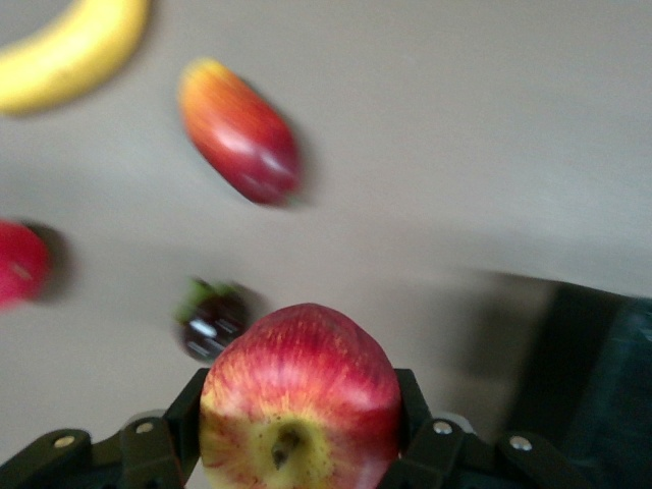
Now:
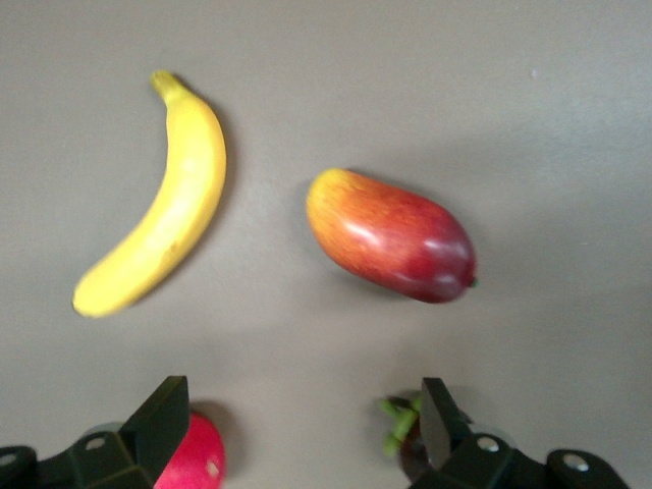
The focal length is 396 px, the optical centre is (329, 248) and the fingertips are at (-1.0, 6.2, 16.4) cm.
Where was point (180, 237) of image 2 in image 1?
[72, 68]
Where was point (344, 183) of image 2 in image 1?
[216, 73]
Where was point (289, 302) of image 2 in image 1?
[151, 167]
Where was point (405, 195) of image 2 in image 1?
[259, 102]
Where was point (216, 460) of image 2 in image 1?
[31, 269]
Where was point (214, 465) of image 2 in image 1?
[27, 271]
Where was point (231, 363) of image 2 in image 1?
[85, 202]
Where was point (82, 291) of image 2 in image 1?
out of view
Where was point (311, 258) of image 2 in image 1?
[179, 136]
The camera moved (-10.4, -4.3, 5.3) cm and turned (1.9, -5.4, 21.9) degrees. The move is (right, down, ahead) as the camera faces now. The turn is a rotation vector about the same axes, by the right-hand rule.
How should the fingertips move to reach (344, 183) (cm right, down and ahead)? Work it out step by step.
Same point in image 1: (216, 73)
Lens distortion: small
With the camera's turn undone = (216, 73) rotated by (-1.9, 5.4, -21.9) degrees = (204, 138)
Parallax in x = 204 − 344 = -140 px
Pixels from centre = 204 − 329 = -125 px
Depth = (focal length × move right − pixels from centre × move ahead) ÷ parallax = (396 × (-10.4) − (-125) × 5.3) ÷ (-140) = (-4118.4 − (-662.5)) ÷ (-140) = -3455.9 ÷ (-140) = 24.7 cm
Right of the camera = (x − centre x) × depth ÷ focal length = (344 − 329) × 24.7 ÷ 396 = 0.9 cm
Down from the camera = (y − centre y) × depth ÷ focal length = (183 − 248) × 24.7 ÷ 396 = -4.1 cm
Offset = (right, down, depth) − fingertips = (0.9, -4.1, 24.7) − (-1.0, 6.2, 16.4) = (1.9, -10.3, 8.3) cm
Between the fingers? no
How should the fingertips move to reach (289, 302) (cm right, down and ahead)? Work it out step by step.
Same point in image 1: (151, 167)
Lens distortion: small
With the camera's turn undone = (151, 167) rotated by (-1.9, 5.4, -21.9) degrees = (180, 245)
Parallax in x = 180 − 289 = -109 px
Pixels from centre = 180 − 329 = -149 px
Depth = (focal length × move right − pixels from centre × move ahead) ÷ parallax = (396 × (-10.4) − (-149) × 5.3) ÷ (-109) = (-4118.4 − (-789.7)) ÷ (-109) = -3328.7 ÷ (-109) = 30.5 cm
Right of the camera = (x − centre x) × depth ÷ focal length = (289 − 329) × 30.5 ÷ 396 = -3.1 cm
Down from the camera = (y − centre y) × depth ÷ focal length = (302 − 248) × 30.5 ÷ 396 = 4.2 cm
Offset = (right, down, depth) − fingertips = (-3.1, 4.2, 30.5) − (-1.0, 6.2, 16.4) = (-2.1, -2.0, 14.1) cm
Between the fingers? no
